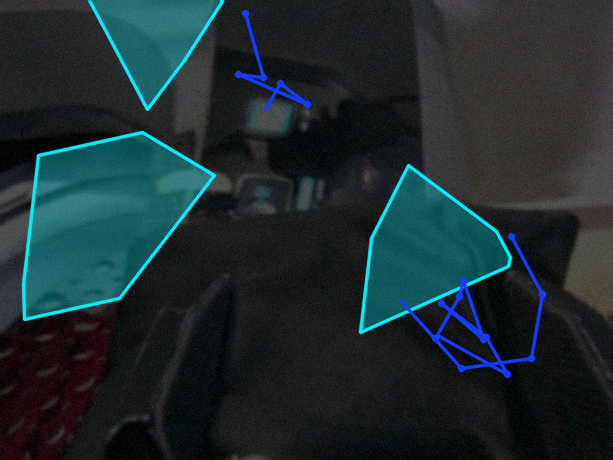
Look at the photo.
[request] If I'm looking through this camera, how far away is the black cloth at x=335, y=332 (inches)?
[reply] 4.5 inches
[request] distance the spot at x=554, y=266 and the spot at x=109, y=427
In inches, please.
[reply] 4.5 inches
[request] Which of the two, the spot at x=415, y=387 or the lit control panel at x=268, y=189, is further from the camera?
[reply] the lit control panel at x=268, y=189
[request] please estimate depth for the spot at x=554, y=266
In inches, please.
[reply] 4.9 inches
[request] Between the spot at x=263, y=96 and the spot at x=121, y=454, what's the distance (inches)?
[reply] 6.6 inches
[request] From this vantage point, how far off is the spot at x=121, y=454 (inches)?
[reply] 2.6 inches
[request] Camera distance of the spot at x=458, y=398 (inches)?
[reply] 4.0 inches
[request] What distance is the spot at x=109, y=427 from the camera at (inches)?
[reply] 2.6 inches
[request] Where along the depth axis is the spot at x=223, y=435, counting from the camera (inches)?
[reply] 4.1 inches
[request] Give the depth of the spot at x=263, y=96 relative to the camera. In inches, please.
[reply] 8.1 inches
